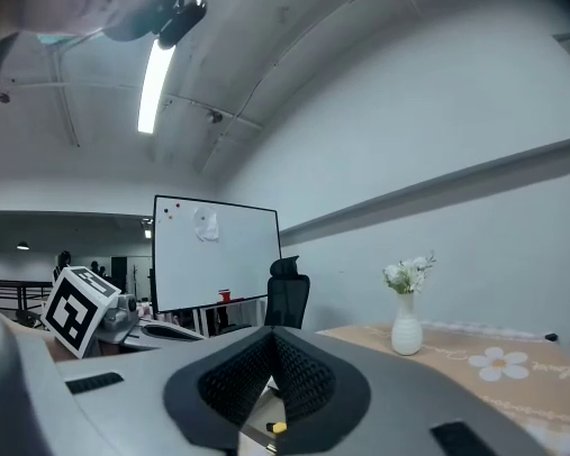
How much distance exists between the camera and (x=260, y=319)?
208.4cm

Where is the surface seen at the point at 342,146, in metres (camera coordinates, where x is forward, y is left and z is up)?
(1.356, -0.485, 0.694)

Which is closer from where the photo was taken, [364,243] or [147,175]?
[364,243]

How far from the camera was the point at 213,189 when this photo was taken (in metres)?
3.330

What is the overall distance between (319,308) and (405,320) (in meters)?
1.256

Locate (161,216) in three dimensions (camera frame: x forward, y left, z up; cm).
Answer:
(112.2, 94.3, 10.9)

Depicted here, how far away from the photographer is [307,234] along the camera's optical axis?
1773 mm

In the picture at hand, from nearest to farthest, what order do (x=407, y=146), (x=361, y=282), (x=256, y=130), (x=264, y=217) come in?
(x=407, y=146) < (x=361, y=282) < (x=264, y=217) < (x=256, y=130)

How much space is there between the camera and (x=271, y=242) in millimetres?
1760

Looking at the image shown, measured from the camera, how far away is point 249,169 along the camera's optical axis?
248.5 centimetres

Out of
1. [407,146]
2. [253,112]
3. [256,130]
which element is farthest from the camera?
[256,130]

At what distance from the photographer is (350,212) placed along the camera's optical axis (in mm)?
1434

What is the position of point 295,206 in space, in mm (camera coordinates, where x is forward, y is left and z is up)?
(1731, -103, 225)

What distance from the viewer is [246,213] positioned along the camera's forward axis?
5.387 feet

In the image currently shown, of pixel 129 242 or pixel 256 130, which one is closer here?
pixel 256 130

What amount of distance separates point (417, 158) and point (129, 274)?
6.513m

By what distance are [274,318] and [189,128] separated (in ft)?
9.525

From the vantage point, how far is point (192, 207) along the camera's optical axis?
4.272 feet

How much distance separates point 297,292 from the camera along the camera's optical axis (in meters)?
1.143

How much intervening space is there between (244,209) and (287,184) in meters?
0.551

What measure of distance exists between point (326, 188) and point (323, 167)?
0.199 m

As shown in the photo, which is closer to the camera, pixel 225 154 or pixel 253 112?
pixel 253 112

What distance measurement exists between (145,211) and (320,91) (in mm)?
3065
